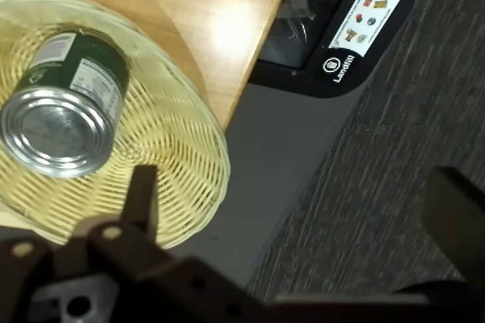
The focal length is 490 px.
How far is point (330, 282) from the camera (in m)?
2.280
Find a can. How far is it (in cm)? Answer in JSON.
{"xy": [58, 117], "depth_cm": 27.4}
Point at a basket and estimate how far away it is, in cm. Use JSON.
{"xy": [170, 137], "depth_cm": 39.8}
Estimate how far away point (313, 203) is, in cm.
194.7
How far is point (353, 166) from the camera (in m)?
1.852
